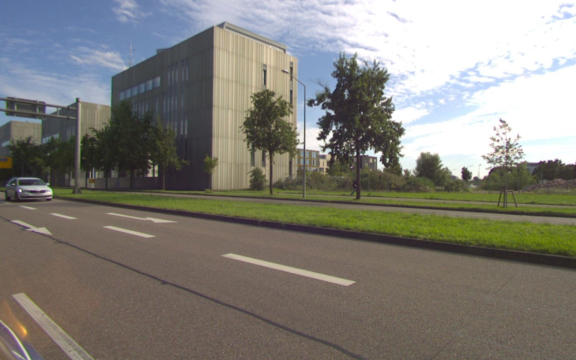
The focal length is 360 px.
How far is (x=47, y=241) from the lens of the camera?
8.86 metres

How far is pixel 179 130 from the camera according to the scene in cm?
5828

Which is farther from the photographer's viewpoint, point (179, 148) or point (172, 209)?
point (179, 148)

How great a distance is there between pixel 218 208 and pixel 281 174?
47.2 m

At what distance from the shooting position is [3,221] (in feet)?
42.9

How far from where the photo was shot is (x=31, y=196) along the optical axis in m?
23.3

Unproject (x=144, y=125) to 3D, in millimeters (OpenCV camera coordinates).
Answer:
(-21939, -8221, 55803)

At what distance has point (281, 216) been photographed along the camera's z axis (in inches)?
440

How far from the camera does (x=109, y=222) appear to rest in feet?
40.5

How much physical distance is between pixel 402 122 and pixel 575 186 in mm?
45880

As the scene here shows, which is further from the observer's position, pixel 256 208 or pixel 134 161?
pixel 134 161

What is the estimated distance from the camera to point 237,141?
55.2m

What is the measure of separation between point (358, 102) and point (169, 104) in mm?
44114

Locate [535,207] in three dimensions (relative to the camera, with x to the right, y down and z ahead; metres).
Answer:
(15.07, 1.67, 21.16)

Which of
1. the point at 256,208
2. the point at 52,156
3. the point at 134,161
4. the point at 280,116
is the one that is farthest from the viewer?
the point at 52,156

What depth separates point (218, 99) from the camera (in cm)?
5267

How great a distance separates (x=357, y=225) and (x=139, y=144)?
50536 millimetres

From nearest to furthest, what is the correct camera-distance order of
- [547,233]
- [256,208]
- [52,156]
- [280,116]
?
[547,233] < [256,208] < [280,116] < [52,156]

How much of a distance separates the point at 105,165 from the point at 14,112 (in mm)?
38236

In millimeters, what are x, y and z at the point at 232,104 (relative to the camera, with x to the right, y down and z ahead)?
(-8373, -11226, 54587)

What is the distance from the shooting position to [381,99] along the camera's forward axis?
26.4 metres

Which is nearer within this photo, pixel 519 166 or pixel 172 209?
pixel 172 209

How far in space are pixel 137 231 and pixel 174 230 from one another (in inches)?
38.9
